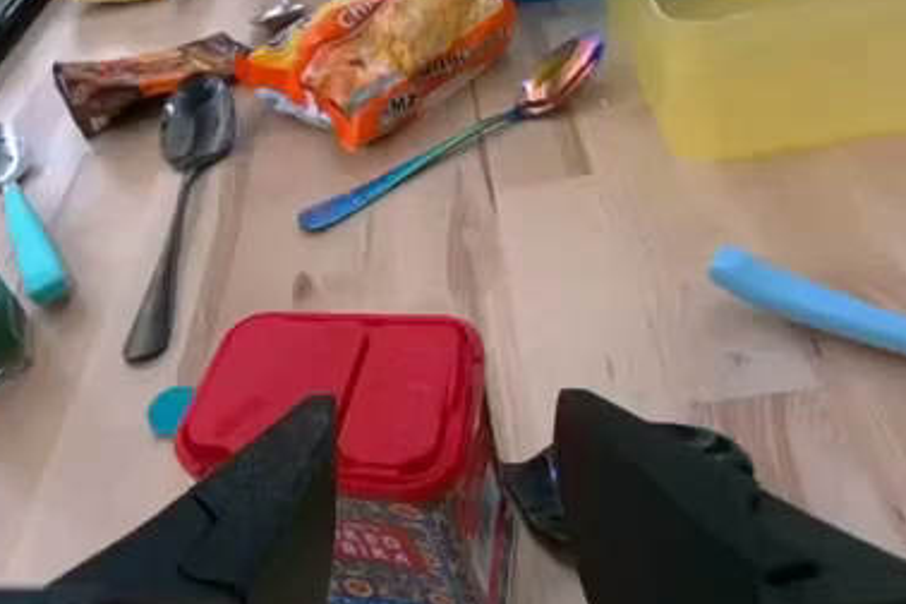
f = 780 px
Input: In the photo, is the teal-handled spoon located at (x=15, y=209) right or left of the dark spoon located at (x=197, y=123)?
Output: Left.
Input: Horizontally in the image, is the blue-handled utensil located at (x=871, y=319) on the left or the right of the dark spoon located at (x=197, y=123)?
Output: Right.
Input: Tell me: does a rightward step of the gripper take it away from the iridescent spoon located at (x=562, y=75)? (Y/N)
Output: N.
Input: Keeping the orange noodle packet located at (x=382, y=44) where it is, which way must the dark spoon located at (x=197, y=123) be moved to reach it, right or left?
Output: Right.
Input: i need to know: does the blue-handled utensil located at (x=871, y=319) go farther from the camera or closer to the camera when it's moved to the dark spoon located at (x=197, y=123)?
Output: Farther.
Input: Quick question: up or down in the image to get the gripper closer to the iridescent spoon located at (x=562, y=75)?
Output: Up.
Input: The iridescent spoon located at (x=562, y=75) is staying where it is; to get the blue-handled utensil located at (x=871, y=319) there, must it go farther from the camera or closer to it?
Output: Farther.
